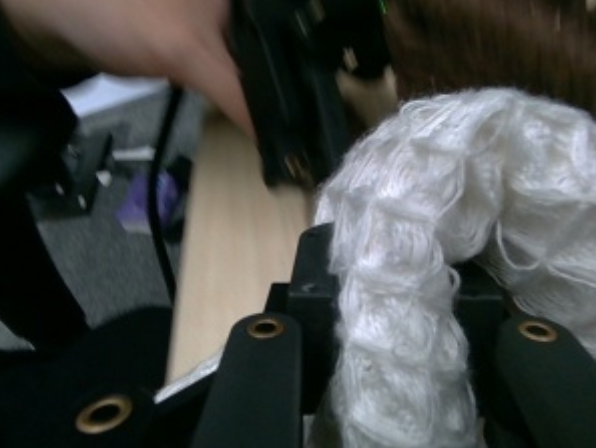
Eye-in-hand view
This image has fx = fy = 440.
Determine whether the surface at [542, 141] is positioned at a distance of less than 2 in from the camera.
No
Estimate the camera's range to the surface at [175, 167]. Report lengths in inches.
Maybe 43.2 in.
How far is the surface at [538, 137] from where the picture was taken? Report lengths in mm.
73 mm from the camera.
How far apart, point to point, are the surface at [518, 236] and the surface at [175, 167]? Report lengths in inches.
It comes to 42.6 in.
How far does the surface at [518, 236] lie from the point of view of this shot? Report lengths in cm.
The depth is 8.0 cm.
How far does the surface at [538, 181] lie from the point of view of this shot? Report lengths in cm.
Somewhere near 7.4 cm.
